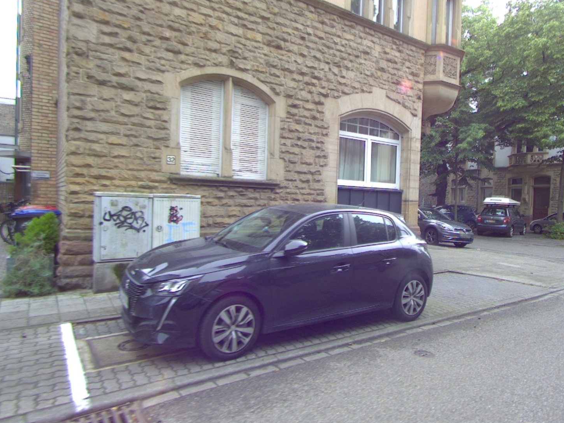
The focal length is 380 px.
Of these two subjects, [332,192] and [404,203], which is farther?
[404,203]

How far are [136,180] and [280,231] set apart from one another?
3233mm

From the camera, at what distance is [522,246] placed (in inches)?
542

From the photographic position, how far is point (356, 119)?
9629 mm

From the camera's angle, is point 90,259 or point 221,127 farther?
point 221,127

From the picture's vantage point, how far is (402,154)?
9732 millimetres

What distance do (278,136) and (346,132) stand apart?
212 centimetres

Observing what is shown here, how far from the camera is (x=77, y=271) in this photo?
589 cm

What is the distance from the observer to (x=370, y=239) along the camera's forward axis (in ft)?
15.6

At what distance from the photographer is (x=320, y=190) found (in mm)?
8293

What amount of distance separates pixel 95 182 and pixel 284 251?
11.9 feet

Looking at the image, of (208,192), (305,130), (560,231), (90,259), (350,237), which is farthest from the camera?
(560,231)

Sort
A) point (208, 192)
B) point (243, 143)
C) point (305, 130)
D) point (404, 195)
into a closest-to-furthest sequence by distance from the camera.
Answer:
point (208, 192)
point (243, 143)
point (305, 130)
point (404, 195)

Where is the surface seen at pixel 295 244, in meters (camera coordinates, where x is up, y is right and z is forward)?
(-0.32, 0.14, 3.95)

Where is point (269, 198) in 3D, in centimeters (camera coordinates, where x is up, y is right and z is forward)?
(24, -24, 757)

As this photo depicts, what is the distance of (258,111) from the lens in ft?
24.9

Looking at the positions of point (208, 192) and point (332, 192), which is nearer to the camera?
point (208, 192)

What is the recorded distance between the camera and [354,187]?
9048mm

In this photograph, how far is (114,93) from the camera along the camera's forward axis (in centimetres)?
613

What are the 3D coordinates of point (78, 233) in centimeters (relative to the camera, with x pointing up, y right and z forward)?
(-31, -299, 589)

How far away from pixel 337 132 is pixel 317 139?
0.88 meters

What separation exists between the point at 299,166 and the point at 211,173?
6.32ft

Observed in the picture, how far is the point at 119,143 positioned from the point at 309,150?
12.0ft
